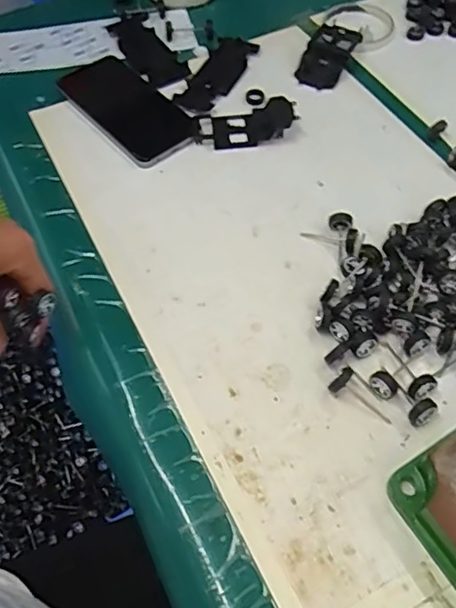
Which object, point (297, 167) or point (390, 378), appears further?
point (297, 167)

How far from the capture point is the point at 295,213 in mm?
486

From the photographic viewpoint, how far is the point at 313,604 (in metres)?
0.335

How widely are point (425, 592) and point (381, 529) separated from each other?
0.126ft

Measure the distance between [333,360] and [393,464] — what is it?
7.7 centimetres

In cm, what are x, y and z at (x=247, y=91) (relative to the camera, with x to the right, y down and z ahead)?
(2.0, -21.8, 57.3)

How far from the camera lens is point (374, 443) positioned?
38.4cm

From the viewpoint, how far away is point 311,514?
36.1 centimetres

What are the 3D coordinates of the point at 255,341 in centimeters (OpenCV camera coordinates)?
(2.0, 2.8, 42.6)

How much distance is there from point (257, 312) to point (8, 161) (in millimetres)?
301

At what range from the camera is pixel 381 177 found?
515 mm

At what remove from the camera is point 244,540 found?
354 millimetres

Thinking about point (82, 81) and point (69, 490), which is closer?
point (82, 81)

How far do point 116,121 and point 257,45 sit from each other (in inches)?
7.02

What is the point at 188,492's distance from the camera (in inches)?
14.50

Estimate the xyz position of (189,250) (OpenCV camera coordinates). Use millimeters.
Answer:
(-32, -44, 474)

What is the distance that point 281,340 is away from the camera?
1.393ft

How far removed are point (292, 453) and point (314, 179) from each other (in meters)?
0.249

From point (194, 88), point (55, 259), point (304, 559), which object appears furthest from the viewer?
point (194, 88)

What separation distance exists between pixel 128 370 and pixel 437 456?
21.2 centimetres

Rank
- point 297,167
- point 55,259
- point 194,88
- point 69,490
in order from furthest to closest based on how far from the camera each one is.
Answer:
1. point 69,490
2. point 194,88
3. point 297,167
4. point 55,259

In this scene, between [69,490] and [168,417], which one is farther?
[69,490]

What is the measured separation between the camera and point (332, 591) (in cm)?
33.8
